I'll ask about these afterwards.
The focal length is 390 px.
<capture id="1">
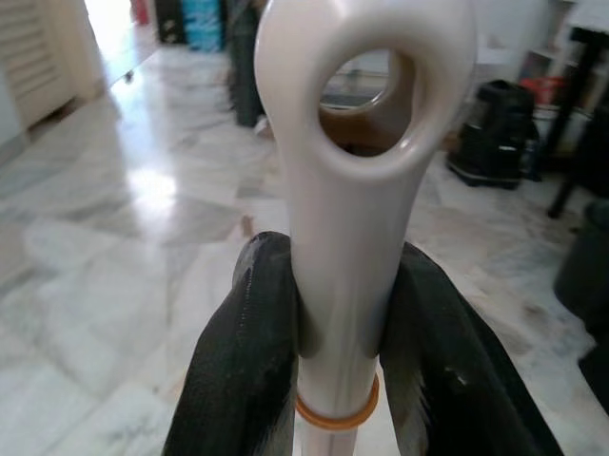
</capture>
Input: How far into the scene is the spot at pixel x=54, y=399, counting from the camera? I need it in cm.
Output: The range from the camera to the spot at pixel x=54, y=399 is 80.5 centimeters.
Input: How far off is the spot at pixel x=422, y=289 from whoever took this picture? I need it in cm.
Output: The spot at pixel x=422, y=289 has a depth from the camera of 7.4 centimeters.
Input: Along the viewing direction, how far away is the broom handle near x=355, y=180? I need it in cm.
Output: The distance between the lens and the broom handle near x=355, y=180 is 5.8 centimeters.
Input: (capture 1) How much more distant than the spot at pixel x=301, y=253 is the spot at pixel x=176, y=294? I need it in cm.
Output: The depth of the spot at pixel x=176, y=294 exceeds that of the spot at pixel x=301, y=253 by 97.4 centimeters.
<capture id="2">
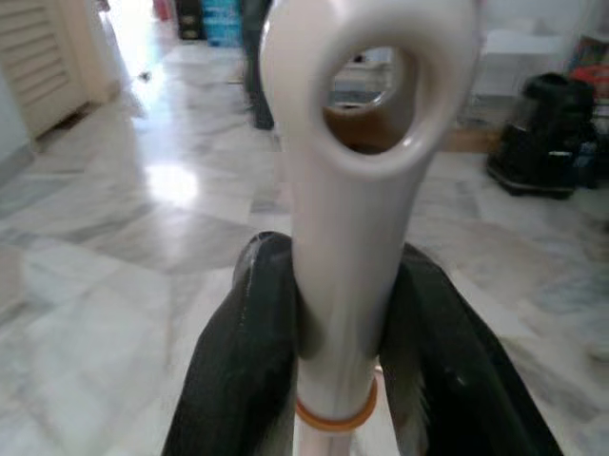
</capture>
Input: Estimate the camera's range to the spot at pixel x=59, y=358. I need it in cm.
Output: The distance from the camera to the spot at pixel x=59, y=358 comes out to 87.1 centimeters.
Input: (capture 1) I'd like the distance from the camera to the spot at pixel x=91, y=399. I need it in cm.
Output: The depth at the spot at pixel x=91, y=399 is 80.9 centimeters.
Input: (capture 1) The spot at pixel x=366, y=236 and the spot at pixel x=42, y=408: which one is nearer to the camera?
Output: Out of the spot at pixel x=366, y=236 and the spot at pixel x=42, y=408, closest to the camera is the spot at pixel x=366, y=236.
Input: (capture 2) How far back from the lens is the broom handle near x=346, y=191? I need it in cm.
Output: The distance from the camera to the broom handle near x=346, y=191 is 5.9 centimeters.
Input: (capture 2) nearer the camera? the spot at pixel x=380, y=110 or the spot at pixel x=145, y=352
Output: Between the spot at pixel x=380, y=110 and the spot at pixel x=145, y=352, the one that comes first in depth is the spot at pixel x=380, y=110.
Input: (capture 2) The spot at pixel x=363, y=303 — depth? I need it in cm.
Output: The range from the camera to the spot at pixel x=363, y=303 is 7.3 centimeters.
